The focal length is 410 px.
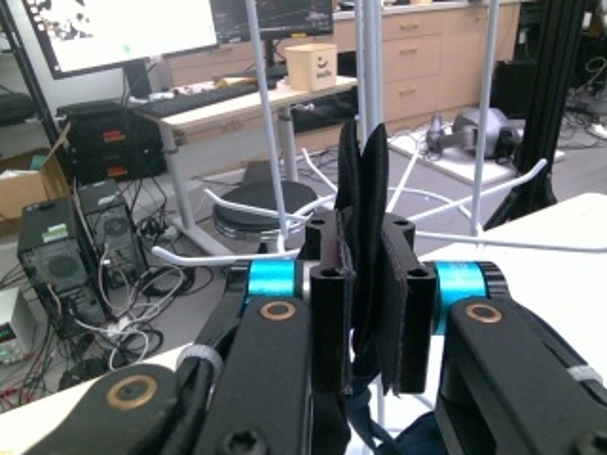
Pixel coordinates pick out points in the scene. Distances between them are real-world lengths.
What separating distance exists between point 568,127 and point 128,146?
2.95 metres

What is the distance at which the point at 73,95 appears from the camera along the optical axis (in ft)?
8.25

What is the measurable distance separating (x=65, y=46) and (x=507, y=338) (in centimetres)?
157.3

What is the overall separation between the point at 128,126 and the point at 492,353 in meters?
2.70

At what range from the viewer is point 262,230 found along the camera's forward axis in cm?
113.4

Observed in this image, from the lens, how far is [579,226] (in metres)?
0.57

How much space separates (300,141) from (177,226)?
1.17 m

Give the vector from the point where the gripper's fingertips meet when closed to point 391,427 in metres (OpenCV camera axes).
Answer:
(0.059, 0.156, 0.219)

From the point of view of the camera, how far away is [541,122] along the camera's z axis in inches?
51.04

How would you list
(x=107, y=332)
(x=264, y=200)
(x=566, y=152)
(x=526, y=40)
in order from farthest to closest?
(x=526, y=40), (x=566, y=152), (x=107, y=332), (x=264, y=200)

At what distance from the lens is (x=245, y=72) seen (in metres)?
1.78

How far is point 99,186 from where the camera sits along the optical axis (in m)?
1.69

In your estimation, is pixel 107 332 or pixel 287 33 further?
pixel 287 33

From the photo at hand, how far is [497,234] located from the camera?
0.59 m

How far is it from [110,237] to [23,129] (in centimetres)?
146.1

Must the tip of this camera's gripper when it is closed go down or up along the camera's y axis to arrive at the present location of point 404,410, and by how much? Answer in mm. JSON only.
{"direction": "down", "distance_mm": 147}

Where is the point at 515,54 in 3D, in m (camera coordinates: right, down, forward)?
(1.680, -1.379, 3.191)

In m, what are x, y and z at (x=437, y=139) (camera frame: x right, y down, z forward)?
(0.831, -0.548, 2.525)

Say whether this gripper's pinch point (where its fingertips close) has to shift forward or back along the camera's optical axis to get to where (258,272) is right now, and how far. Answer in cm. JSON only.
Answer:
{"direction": "back", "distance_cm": 2.4}

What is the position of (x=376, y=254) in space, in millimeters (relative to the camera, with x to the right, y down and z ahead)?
(17, 6, 97)

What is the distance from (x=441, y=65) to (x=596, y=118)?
1202 mm

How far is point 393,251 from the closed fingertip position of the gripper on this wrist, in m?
0.02

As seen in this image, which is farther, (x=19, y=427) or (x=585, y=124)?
(x=585, y=124)

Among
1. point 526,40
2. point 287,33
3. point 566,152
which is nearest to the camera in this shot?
point 287,33

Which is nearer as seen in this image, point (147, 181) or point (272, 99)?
point (272, 99)

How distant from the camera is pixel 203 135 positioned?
1.82 m

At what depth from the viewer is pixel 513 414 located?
0.05m
